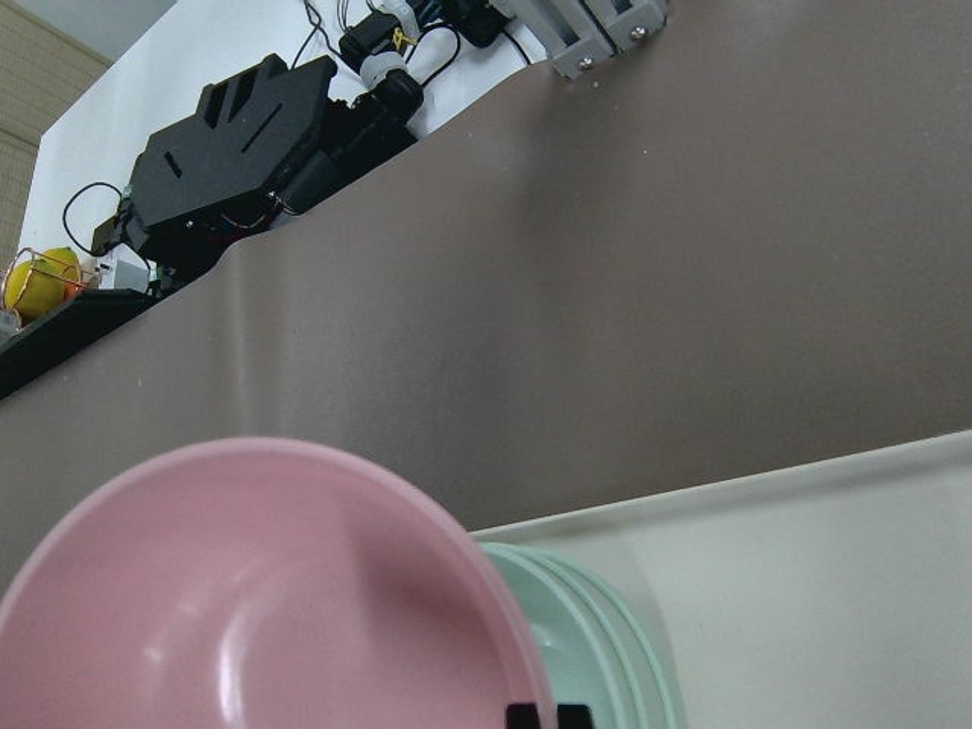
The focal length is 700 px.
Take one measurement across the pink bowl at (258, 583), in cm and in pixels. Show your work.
Real span ≈ 12.4 cm
Opposite edges: (14, 583), (503, 583)
Apparent span = 503 - 14 = 489 px
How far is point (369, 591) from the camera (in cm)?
19.3
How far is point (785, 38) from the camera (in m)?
0.348
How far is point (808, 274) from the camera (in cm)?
31.1
